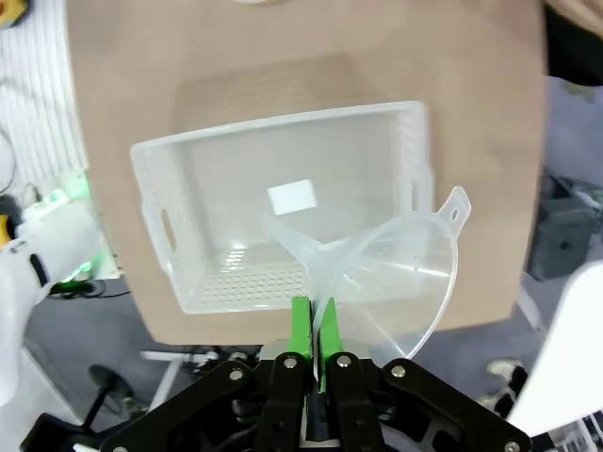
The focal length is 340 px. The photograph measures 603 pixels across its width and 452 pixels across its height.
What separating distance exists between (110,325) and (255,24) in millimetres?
2000

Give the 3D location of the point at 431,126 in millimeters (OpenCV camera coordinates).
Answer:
(144, -116, 356)

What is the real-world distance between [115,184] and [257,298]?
0.244 meters

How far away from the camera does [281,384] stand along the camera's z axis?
91 millimetres

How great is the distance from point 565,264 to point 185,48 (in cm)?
123.0

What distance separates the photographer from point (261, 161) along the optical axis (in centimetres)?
38.7

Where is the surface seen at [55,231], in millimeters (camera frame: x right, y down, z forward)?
(-445, 3, 494)

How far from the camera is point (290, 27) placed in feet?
1.043

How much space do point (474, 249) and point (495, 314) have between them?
139mm

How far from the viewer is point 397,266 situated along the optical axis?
0.570 ft

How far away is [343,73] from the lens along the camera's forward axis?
0.338m

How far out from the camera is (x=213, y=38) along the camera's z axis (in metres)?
0.326

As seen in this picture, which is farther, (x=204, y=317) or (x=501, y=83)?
(x=204, y=317)

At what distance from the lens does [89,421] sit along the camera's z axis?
5.392 feet

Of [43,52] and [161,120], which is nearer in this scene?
[161,120]

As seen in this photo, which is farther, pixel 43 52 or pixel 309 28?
pixel 43 52

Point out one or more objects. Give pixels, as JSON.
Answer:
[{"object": "clear funnel", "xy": [396, 273]}]

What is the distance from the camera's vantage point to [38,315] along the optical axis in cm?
182.4
